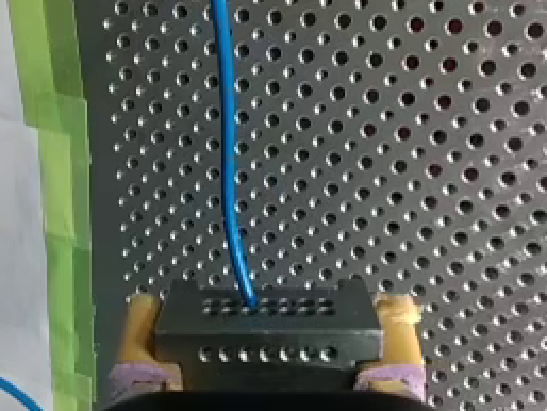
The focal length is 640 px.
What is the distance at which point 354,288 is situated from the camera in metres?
0.12

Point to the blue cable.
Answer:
[226,133]

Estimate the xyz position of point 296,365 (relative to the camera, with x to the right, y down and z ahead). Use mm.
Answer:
(4, 27, 108)

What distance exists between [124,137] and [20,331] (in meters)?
0.20

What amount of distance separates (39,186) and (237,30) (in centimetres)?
19.2

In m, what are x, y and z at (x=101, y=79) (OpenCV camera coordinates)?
(-0.111, -0.081, 0.413)

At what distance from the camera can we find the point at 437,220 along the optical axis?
1.232 feet

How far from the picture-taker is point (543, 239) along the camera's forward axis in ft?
1.18

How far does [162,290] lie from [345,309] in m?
0.36

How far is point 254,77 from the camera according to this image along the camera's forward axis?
1.243 feet

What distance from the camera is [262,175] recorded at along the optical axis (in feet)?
1.31

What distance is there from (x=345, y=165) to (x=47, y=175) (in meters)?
0.21

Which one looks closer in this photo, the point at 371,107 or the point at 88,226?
the point at 371,107

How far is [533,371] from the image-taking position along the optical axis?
0.38 meters

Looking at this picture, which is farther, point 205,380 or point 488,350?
point 488,350

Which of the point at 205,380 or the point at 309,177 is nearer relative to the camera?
the point at 205,380

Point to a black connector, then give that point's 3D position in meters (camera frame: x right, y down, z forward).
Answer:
(267, 337), at (-0.001, 0.022, 0.106)

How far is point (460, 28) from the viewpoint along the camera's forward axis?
0.34 metres

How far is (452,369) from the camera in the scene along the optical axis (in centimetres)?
40.2
